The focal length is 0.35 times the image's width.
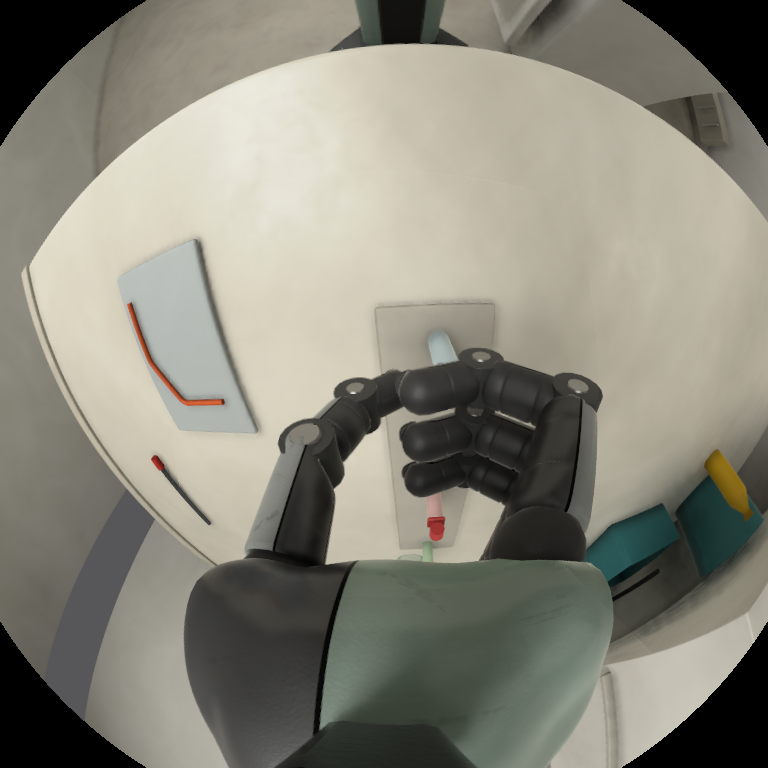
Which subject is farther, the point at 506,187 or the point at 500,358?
the point at 506,187

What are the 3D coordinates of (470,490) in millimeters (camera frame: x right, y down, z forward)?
(118, 146, 340)

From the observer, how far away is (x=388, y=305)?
213 millimetres

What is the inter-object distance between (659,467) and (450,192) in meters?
0.633

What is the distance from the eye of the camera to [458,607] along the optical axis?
2.4cm

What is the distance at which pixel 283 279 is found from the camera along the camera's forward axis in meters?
0.203

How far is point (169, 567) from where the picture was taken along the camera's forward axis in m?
0.690

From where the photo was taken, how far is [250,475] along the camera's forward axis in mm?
347

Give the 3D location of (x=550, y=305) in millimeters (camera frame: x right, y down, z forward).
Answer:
(147, -69, 203)

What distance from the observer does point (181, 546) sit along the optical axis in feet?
2.585

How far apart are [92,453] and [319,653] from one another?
1926mm

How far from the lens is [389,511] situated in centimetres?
37.3

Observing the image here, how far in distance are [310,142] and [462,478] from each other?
0.241 meters

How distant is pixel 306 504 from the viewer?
0.069 m

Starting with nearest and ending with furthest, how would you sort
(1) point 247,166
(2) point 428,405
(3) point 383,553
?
(2) point 428,405, (1) point 247,166, (3) point 383,553

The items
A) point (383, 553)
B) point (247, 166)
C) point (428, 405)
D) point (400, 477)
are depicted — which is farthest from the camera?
point (383, 553)

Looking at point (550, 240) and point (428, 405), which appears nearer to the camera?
point (428, 405)

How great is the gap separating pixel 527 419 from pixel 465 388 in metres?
0.022

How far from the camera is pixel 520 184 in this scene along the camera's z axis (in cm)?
15.1

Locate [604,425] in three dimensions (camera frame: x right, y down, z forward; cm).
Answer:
(29.2, 5.5, 27.4)

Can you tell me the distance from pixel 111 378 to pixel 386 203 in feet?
1.478

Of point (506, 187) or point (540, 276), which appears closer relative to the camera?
point (506, 187)

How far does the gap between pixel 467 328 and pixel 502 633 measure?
216mm
